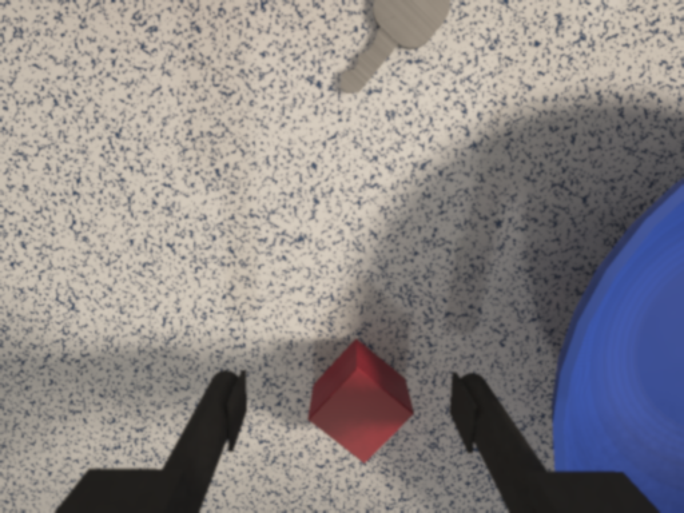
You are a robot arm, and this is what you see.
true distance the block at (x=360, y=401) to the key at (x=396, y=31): 123 mm.
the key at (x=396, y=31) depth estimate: 148 mm.
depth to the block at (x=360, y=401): 151 mm.
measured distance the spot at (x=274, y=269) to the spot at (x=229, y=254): 18 mm.
